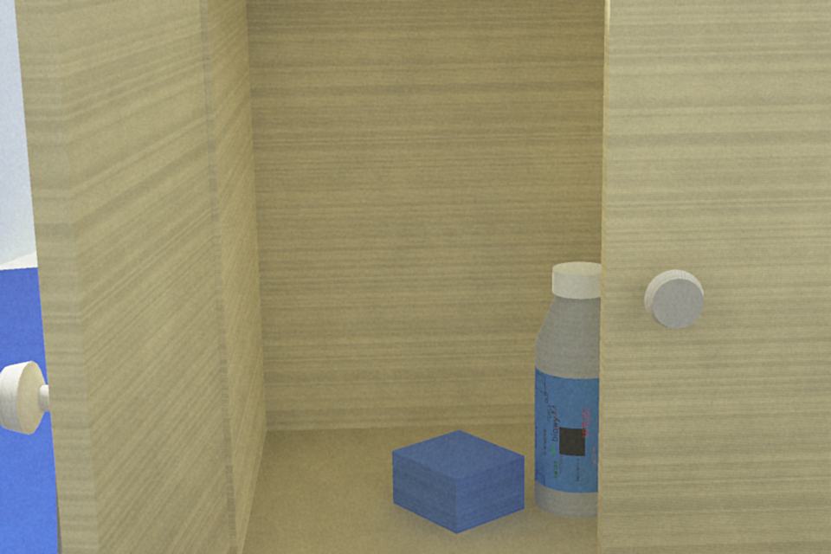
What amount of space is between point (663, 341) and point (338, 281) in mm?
272

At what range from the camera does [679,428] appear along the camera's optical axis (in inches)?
27.46

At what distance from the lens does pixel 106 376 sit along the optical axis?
528mm

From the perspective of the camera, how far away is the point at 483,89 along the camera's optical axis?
870mm

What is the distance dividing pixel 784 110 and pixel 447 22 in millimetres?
263

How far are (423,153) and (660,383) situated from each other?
0.835 ft

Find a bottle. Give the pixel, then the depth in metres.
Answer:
(569,394), 0.763 metres

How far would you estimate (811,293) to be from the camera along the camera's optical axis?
682 mm

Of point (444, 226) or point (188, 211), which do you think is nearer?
point (188, 211)

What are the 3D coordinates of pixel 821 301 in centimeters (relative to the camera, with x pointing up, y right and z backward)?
(-1.2, 19.6, -68.3)

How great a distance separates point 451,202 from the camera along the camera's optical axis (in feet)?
2.911

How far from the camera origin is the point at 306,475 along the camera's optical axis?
0.847 meters

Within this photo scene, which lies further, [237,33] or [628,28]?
[237,33]

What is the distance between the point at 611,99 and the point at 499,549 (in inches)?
9.70

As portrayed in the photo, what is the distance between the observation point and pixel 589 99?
2.866ft

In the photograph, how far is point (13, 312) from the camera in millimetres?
4658

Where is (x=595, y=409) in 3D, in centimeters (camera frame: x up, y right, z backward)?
(-7.2, 9.7, -76.5)

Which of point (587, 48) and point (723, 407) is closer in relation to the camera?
point (723, 407)
